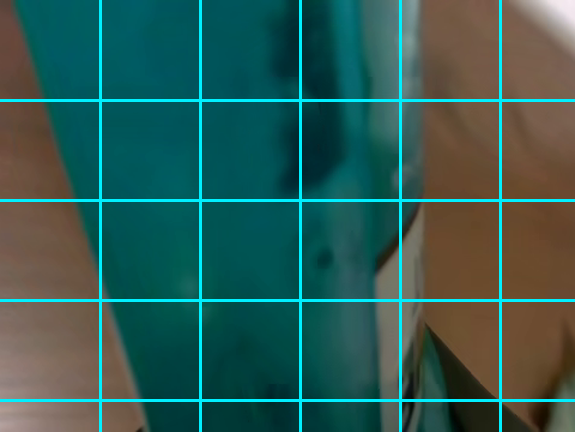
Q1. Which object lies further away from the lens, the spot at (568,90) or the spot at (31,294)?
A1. The spot at (568,90)

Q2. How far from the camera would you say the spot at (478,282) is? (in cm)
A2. Around 24.5 centimeters

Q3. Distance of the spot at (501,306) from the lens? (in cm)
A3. Around 26.0 centimeters

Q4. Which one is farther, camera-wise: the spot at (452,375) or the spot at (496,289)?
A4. The spot at (496,289)

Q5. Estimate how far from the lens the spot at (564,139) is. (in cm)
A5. Around 29.6 centimeters

